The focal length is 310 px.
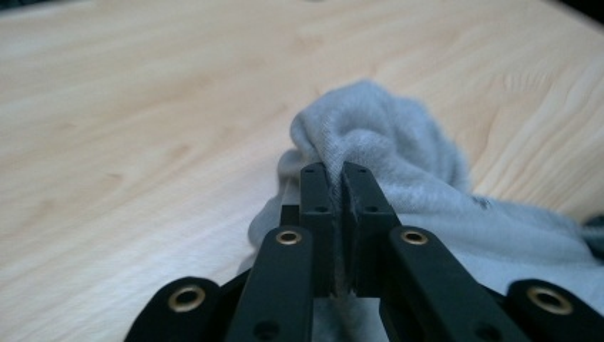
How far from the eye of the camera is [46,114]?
0.781ft

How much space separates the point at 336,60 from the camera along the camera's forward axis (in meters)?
0.294

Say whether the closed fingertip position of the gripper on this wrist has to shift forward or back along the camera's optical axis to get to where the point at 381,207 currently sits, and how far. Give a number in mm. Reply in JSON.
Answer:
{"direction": "back", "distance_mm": 31}

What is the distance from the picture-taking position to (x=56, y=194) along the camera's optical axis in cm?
20.3

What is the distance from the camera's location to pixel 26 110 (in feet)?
0.784

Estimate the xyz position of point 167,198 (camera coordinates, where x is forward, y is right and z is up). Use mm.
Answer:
(206, -90, -18)

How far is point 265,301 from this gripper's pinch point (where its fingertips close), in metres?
0.063

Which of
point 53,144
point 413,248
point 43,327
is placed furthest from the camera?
point 53,144

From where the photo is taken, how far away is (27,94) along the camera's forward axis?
24.8 cm

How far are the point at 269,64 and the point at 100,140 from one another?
15.3 cm

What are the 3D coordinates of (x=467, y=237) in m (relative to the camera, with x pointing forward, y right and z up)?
(0.184, 0.099, -0.039)

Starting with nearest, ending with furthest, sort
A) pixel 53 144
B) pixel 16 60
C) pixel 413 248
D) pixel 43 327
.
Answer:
1. pixel 413 248
2. pixel 43 327
3. pixel 53 144
4. pixel 16 60

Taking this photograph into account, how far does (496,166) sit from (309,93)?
0.159m

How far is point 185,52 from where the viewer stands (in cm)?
28.8

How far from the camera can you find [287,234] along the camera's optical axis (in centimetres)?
7.6

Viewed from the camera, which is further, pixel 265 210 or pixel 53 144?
pixel 53 144

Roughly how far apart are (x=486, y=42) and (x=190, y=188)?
33.1 cm

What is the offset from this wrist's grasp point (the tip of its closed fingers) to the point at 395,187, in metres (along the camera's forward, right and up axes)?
(0.055, 0.041, -0.001)

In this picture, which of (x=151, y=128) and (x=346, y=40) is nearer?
(x=151, y=128)

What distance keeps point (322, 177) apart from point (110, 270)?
14.9 centimetres

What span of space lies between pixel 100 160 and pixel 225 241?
0.368 ft

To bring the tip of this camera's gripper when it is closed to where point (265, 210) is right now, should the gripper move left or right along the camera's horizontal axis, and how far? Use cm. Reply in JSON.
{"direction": "left", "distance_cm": 3.3}

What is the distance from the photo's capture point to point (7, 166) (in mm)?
212

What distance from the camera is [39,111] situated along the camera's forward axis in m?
0.239

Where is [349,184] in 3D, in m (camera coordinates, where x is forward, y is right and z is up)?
(0.096, 0.015, -0.004)

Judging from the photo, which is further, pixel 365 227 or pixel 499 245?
pixel 499 245

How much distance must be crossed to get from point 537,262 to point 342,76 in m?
0.202
